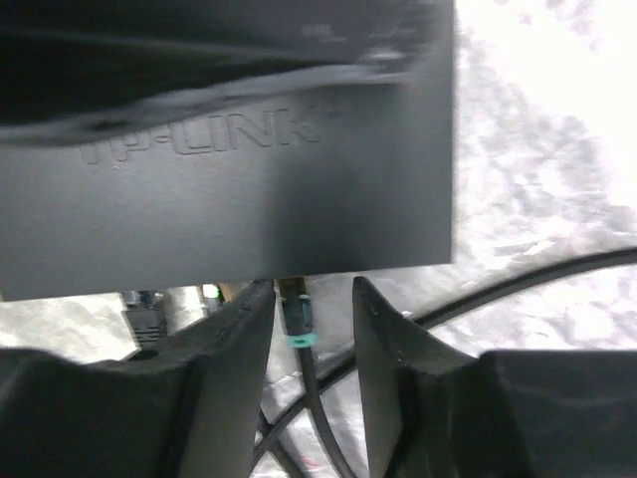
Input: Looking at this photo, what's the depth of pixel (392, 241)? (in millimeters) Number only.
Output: 128
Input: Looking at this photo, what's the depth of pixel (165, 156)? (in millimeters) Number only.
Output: 120
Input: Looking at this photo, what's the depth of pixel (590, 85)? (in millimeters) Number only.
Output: 137
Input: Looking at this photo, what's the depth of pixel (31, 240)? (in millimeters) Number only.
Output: 130
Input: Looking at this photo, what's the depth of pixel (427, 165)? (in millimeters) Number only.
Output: 121
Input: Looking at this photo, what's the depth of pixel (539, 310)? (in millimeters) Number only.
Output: 167
